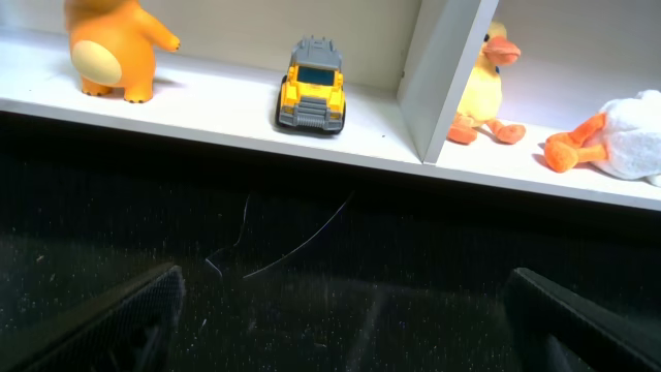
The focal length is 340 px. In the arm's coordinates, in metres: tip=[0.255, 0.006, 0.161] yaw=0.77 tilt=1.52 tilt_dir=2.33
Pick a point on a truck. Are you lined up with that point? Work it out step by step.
Truck: at (313, 85)
Where the gripper would land if lowered vertically: below the picture
Gap right in the picture ≈ -0.019 m
Gap up in the picture ≈ 0.247 m
Picture right, in the arm's axes = (cos(yaw), sin(yaw)) = (cos(0.77), sin(0.77)) = (0.718, 0.696)
Picture up, in the arm's axes = (-sin(yaw), cos(yaw)) = (-0.696, 0.718)
Move = gap right * picture right + gap up * picture up = -0.019 * (0.718, 0.696) + 0.247 * (-0.696, 0.718) = (-0.186, 0.164) m
New position = tip + move = (0.255, 0.006) + (-0.186, 0.164) = (0.069, 0.170) m
Length of the move = sqrt((-0.186)^2 + 0.164^2) = 0.248 m
Lined up (within 0.02 m)? 0.248 >= 0.02, so no
